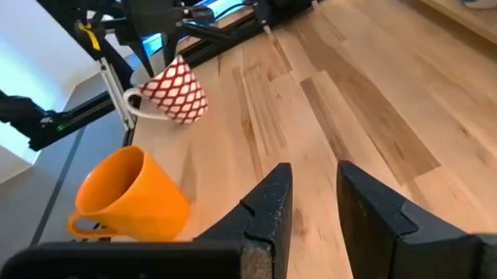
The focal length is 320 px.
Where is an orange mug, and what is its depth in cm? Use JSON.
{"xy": [129, 198], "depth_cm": 31.3}
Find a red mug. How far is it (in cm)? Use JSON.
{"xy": [173, 90], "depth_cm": 48.1}
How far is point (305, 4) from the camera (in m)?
0.63
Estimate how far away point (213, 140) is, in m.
0.47
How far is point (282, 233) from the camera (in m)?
0.07
